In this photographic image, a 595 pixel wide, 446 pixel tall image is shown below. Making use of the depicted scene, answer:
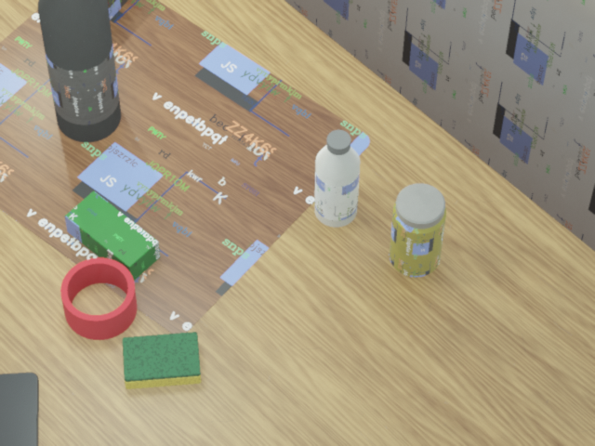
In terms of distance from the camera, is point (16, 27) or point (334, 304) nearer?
point (334, 304)

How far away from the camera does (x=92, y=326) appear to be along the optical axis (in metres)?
2.260

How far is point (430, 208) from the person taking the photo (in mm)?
2249

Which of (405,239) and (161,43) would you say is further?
(161,43)

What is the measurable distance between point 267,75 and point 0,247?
446 millimetres

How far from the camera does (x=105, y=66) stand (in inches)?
92.47

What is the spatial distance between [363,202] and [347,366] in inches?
9.82

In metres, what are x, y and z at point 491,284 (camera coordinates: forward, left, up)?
(2.338, -0.249, -0.079)

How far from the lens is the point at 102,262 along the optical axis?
2295 millimetres

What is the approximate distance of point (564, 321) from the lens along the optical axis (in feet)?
7.573

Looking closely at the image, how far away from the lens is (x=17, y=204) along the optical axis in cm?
240.0

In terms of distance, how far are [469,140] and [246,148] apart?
1.724 feet

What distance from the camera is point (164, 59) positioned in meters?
2.537

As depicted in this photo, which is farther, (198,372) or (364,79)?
(364,79)

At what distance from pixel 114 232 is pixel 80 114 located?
0.592ft

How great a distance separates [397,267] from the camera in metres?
2.335

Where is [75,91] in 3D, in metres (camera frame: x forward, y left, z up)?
(2.364, 0.288, 0.171)
